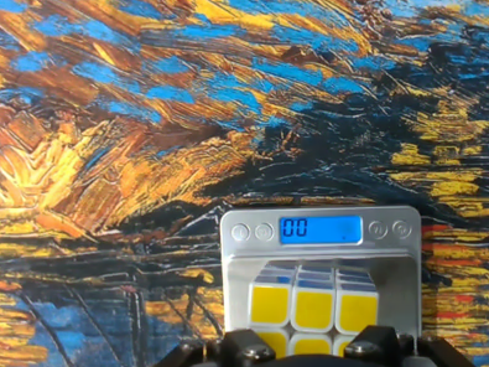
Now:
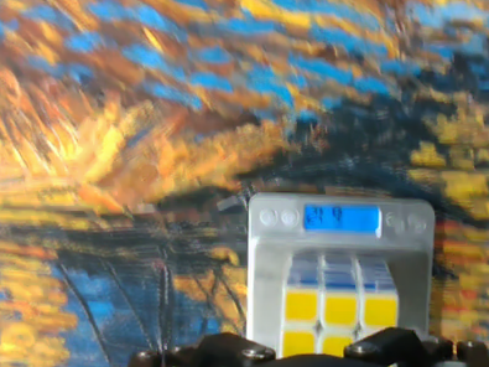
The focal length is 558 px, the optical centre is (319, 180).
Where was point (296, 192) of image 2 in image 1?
[270, 205]
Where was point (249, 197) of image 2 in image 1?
[220, 215]
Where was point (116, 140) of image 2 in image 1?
[73, 163]
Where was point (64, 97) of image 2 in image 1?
[15, 121]
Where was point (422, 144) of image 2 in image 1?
[404, 145]
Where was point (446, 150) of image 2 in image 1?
[429, 150]
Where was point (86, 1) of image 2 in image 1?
[30, 20]
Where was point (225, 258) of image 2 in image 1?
[198, 276]
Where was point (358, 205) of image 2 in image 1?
[337, 214]
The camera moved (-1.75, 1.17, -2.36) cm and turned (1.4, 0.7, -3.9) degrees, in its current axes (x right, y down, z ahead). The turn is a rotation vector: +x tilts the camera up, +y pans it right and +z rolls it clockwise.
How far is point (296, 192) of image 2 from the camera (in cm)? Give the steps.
In image 1: (270, 205)
Lens distortion: small
With the camera's turn undone = (270, 205) rotated by (-1.4, -0.7, 3.9) degrees = (261, 215)
Disparity in x = 261 - 296 = -35 px
Pixels from centre = 261 - 319 = -58 px
Depth = (focal length * move right - pixels from centre * move ahead) / disparity = (558 * (-1.75) - (-58) * (-2.36)) / (-35) = (-976.5 - 136.88) / (-35) = -1113.38 / (-35) = 31.8 cm
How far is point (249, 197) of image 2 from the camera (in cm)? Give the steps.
In image 1: (220, 215)
Lens distortion: small
With the camera's turn undone = (220, 215) rotated by (-1.4, -0.7, 3.9) degrees = (210, 222)
Disparity in x = 210 - 249 = -39 px
Pixels from centre = 210 - 319 = -109 px
Depth = (focal length * move right - pixels from centre * move ahead) / disparity = (558 * (-1.75) - (-109) * (-2.36)) / (-39) = (-976.5 - 257.24) / (-39) = -1233.74 / (-39) = 31.6 cm
